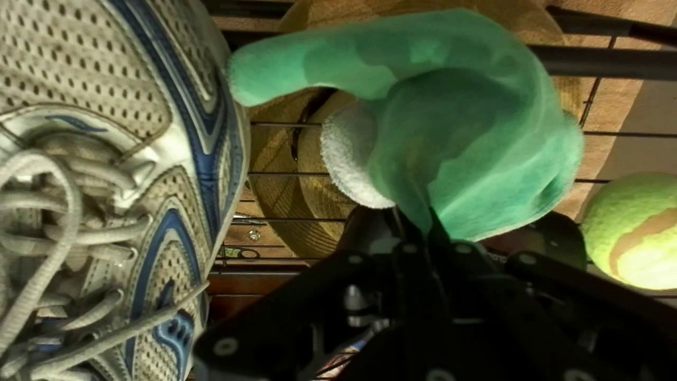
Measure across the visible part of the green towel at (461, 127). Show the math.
True size ≈ 13.4 cm
Endpoints: (321, 29), (561, 198)
Size in the image = √((561 − 321)² + (198 − 29)²) = 294 px
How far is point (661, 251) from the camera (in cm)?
18.6
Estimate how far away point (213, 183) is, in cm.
17.2
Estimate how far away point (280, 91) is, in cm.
16.3
